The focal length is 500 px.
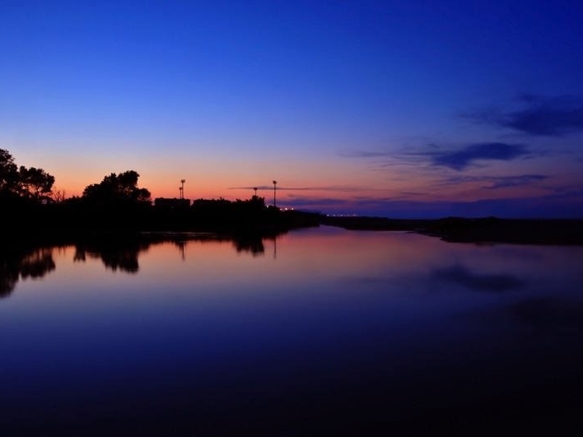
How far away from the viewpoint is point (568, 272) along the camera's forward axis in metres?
20.0

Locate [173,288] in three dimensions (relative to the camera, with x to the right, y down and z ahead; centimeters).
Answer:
(-391, 232, 1667)

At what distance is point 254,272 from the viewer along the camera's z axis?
68.3 ft

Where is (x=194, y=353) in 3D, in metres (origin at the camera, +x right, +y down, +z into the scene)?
(-1.74, 2.43, 9.04)

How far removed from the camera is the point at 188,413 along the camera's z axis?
20.8ft

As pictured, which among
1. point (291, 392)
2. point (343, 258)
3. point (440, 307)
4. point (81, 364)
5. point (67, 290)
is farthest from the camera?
point (343, 258)

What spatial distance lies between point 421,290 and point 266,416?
438 inches

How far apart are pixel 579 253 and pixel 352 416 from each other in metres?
27.2

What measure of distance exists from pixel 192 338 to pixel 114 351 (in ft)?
5.06

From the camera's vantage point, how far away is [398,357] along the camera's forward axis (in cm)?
869

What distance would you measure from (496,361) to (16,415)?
7.17m

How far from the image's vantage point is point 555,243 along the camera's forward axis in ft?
121

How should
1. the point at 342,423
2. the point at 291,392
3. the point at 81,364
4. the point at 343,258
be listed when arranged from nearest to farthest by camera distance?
the point at 342,423 → the point at 291,392 → the point at 81,364 → the point at 343,258

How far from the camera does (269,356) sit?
8814 mm

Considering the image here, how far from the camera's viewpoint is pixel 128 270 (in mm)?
21483

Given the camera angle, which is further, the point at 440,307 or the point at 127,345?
the point at 440,307

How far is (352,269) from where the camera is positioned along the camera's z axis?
22.3m

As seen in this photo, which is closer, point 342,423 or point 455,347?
point 342,423

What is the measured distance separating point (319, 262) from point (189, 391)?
18392mm

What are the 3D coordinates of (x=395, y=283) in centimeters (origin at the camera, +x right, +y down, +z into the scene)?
(372, 233, 1794)

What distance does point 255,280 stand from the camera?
61.0 ft

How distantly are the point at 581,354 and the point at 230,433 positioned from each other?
641cm

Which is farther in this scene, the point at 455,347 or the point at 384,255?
the point at 384,255
